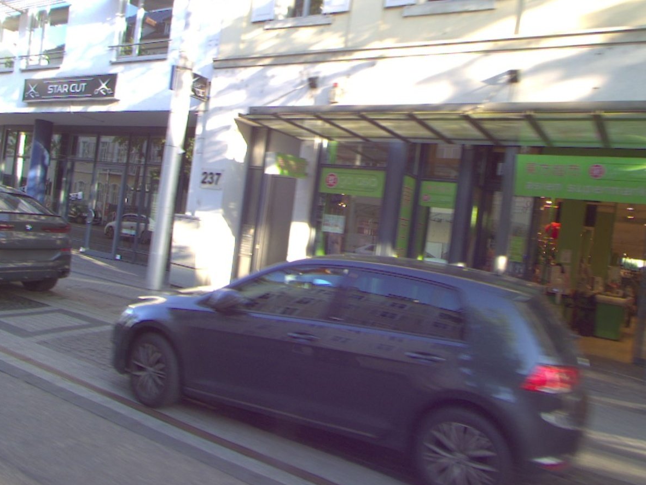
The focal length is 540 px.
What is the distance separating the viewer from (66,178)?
53.1ft

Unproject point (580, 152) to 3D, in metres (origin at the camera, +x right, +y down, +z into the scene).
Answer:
(4.40, -1.46, 9.18)

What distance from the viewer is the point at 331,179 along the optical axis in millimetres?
9689

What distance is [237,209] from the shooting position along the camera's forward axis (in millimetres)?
11378

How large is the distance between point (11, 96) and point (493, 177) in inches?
532

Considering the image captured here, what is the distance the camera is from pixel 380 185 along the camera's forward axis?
9170 mm

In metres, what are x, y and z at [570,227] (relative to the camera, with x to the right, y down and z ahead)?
(5.88, -0.35, 12.82)

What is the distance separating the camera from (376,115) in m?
7.23

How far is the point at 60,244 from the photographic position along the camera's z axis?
8351 millimetres

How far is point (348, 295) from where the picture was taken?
400cm

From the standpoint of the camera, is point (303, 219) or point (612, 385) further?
point (303, 219)

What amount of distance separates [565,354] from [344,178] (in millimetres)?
6406

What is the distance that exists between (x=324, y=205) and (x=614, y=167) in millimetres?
4733

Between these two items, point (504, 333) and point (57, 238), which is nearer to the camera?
point (504, 333)

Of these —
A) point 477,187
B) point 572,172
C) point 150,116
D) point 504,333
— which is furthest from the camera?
point 150,116

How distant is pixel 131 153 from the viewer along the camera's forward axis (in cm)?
1477

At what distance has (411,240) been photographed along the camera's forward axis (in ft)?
31.9

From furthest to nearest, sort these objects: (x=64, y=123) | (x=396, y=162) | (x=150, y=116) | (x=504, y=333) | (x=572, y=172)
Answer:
(x=64, y=123) → (x=150, y=116) → (x=396, y=162) → (x=572, y=172) → (x=504, y=333)

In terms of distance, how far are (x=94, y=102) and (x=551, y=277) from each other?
11520 mm

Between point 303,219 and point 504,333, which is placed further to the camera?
point 303,219

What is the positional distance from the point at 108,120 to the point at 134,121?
38.2 inches

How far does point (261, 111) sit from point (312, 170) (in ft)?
5.53

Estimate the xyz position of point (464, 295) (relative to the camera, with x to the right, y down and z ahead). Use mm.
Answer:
(978, 352, 3722)
